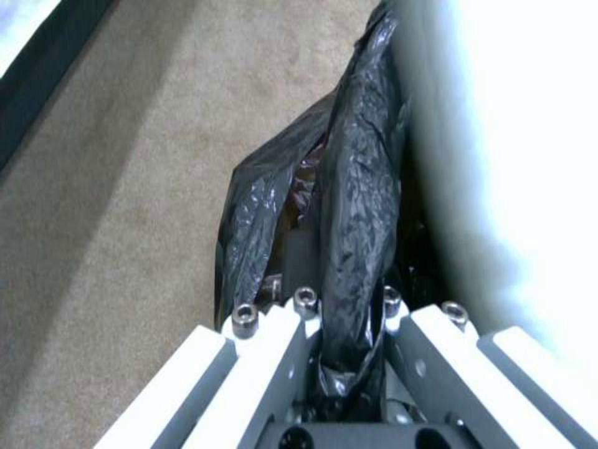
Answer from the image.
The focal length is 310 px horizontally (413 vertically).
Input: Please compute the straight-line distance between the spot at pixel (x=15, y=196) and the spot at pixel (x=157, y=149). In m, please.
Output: 0.219 metres
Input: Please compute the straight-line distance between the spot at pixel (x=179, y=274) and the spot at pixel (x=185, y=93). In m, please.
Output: 0.314 metres
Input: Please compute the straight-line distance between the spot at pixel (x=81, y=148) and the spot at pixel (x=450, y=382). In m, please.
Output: 0.649 metres
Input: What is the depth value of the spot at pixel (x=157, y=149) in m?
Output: 0.594 metres
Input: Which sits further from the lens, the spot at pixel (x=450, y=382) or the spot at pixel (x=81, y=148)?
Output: the spot at pixel (x=81, y=148)
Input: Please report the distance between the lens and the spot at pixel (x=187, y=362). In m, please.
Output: 0.072 metres
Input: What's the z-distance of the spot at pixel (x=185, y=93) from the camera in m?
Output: 0.664 metres
